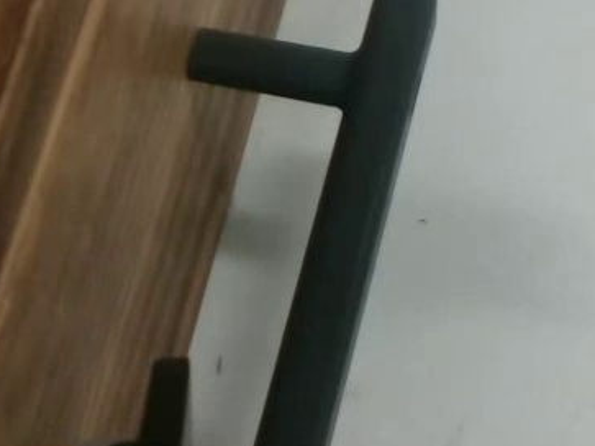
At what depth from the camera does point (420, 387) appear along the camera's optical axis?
11.30 inches

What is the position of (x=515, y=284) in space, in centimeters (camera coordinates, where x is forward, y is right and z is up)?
(29.0, 6.2, -1.8)

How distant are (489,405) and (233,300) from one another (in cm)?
8.0

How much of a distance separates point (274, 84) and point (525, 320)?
10.5 centimetres

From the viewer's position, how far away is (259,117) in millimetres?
314

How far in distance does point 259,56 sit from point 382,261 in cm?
8.4

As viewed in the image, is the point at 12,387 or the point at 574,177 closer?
the point at 12,387

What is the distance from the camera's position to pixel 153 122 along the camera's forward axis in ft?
0.758

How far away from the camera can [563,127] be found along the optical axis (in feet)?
0.983

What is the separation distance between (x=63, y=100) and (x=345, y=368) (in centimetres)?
8.4

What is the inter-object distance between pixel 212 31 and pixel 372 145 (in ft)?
0.173

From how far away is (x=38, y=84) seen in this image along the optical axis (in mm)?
178

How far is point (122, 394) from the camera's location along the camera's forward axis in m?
0.250

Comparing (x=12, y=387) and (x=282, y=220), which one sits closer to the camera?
(x=12, y=387)

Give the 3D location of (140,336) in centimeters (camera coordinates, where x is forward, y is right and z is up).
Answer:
(25.3, -4.0, -2.9)

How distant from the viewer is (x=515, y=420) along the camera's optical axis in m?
0.281

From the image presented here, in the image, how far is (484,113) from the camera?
304 millimetres

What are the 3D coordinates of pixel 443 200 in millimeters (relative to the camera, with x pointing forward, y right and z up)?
(299, 44, 7)

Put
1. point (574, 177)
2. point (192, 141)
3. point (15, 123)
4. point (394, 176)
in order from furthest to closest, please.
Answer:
1. point (574, 177)
2. point (192, 141)
3. point (394, 176)
4. point (15, 123)

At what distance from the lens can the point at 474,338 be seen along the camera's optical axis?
288 millimetres

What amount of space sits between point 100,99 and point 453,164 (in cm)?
13.4

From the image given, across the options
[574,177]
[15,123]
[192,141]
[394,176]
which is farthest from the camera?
[574,177]

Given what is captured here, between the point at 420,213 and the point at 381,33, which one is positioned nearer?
the point at 381,33
